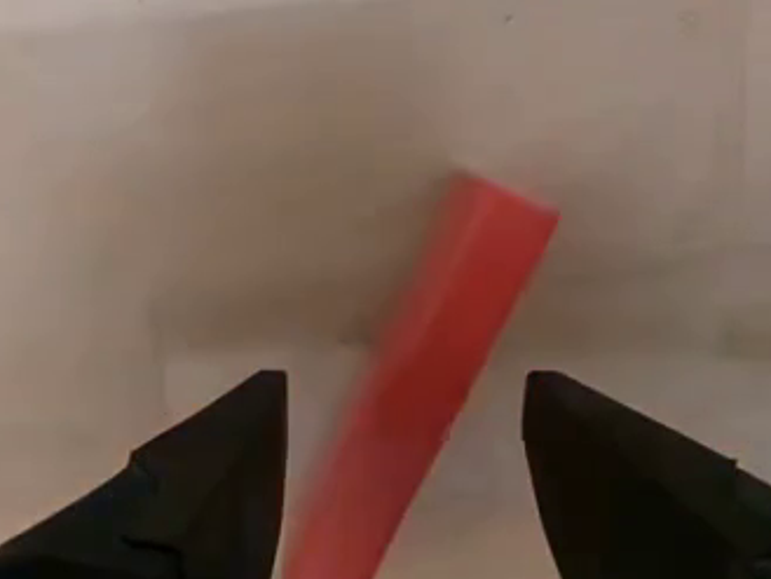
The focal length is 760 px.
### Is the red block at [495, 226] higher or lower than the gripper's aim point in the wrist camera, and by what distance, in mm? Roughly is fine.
Estimate: 18 mm up.

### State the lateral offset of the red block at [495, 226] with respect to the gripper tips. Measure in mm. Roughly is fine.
15 mm right, more or less.

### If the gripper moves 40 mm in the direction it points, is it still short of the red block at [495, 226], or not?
no

